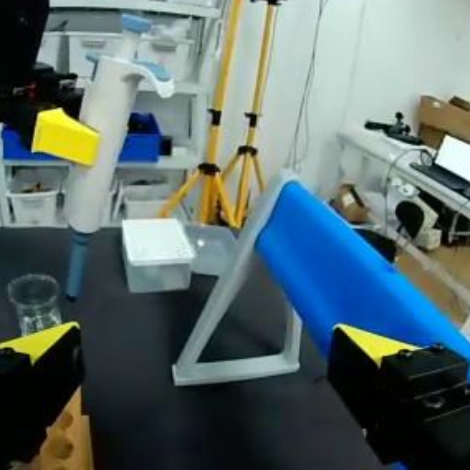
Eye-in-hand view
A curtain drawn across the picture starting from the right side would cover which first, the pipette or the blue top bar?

the blue top bar

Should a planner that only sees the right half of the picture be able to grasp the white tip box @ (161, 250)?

no

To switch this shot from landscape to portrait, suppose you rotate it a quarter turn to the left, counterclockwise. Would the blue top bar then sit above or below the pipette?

above

